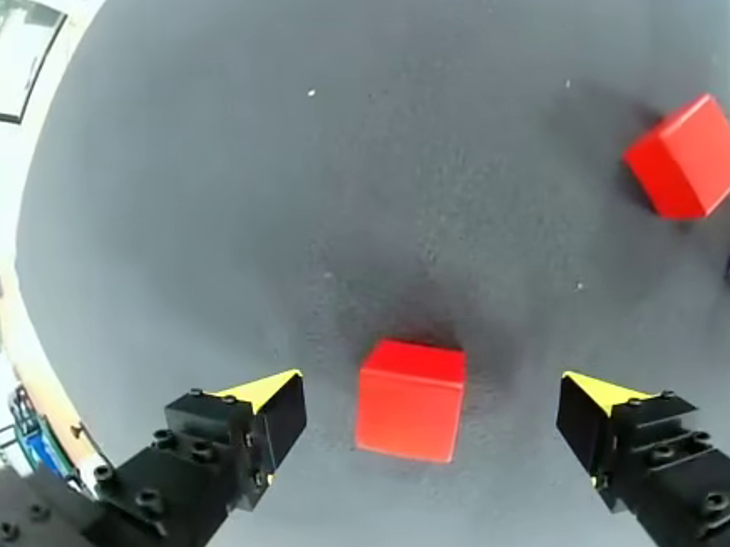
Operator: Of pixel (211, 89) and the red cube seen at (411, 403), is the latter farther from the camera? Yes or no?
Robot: No
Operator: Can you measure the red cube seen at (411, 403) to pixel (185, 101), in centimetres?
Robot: Roughly 16.4 cm
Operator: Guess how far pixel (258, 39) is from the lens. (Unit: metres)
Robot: Roughly 0.128 m
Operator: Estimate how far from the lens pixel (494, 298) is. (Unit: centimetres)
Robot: Roughly 11.4 cm
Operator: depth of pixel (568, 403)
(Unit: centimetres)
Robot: Roughly 9.1 cm
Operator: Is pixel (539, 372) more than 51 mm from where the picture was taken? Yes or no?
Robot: Yes
